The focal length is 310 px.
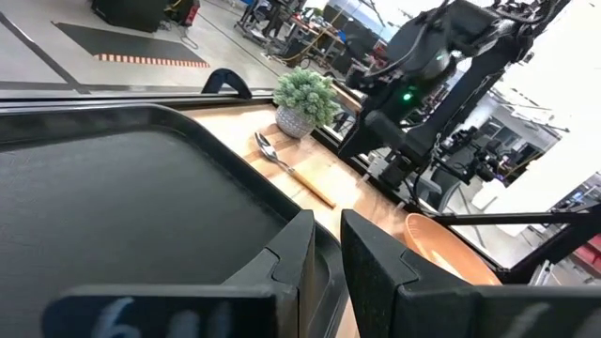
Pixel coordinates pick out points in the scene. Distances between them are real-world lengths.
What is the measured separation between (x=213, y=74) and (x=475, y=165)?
1631mm

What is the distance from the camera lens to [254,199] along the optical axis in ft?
1.379

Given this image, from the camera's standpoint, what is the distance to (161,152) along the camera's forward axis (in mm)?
385

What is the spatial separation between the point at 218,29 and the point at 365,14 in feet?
7.957

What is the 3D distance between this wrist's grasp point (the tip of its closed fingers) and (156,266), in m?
0.212

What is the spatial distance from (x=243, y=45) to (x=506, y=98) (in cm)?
416.2

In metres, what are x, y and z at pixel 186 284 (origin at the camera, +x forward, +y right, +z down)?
(0.262, -0.101, 0.098)

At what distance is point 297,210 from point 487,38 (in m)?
0.341

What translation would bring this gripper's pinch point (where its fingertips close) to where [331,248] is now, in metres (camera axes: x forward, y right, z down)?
(0.308, 0.030, 0.086)

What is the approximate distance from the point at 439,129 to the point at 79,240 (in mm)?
657

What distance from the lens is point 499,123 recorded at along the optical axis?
4.450 metres

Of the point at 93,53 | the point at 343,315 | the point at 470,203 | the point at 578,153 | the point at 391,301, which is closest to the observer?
the point at 391,301

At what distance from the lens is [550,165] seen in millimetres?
4418

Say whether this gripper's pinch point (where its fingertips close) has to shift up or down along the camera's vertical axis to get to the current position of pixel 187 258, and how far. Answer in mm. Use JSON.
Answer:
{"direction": "down", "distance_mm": 62}

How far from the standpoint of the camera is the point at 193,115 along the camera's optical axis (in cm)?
50.9

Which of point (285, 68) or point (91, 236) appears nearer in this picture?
point (91, 236)

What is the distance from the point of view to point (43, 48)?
2.016 metres

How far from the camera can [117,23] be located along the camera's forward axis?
302.3 centimetres

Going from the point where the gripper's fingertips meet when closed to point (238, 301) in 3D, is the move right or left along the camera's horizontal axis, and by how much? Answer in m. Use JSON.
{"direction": "left", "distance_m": 0.018}

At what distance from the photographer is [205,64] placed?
3.608 metres

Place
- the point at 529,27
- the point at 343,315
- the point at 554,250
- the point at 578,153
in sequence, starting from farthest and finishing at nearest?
the point at 578,153, the point at 554,250, the point at 529,27, the point at 343,315

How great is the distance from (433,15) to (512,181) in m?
5.352

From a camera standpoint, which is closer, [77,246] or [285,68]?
[77,246]

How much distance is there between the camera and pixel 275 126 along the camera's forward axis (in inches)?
27.41

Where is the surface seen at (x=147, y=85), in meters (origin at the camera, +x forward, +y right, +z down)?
(2.405, -1.231, -0.681)

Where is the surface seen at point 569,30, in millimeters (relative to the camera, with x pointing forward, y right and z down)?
(3928, 3479, -1837)

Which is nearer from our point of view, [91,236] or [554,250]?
[91,236]
